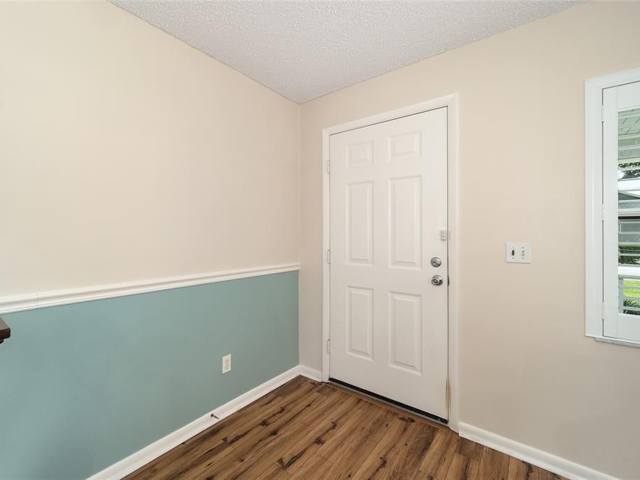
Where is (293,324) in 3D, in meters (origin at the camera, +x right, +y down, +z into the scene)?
(-0.24, 0.74, 2.61)

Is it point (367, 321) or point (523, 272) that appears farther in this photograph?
point (367, 321)

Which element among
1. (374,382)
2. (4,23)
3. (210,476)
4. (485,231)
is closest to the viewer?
(4,23)

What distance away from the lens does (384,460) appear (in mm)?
1667

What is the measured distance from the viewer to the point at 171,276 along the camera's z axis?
5.78ft

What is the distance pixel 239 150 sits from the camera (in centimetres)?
215

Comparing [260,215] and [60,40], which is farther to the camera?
[260,215]

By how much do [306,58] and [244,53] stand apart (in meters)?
0.40

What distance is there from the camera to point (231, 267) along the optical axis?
6.93 feet

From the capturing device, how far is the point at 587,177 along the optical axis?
1.53 m

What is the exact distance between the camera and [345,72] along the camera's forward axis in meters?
2.16

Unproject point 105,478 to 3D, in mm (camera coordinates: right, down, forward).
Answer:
(-1074, 1193, 1472)

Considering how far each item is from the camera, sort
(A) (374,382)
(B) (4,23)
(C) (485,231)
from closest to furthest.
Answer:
(B) (4,23) → (C) (485,231) → (A) (374,382)

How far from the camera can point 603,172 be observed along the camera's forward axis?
59.3 inches

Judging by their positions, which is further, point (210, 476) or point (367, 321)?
point (367, 321)

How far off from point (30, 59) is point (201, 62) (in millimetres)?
884

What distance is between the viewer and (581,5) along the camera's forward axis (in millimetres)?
1549

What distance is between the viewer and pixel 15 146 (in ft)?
4.09

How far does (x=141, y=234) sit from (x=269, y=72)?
143 centimetres

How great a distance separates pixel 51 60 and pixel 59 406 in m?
1.57

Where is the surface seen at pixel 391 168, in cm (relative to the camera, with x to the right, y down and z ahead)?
(51, -51, 215)

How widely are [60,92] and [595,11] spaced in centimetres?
260

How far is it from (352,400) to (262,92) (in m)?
2.46
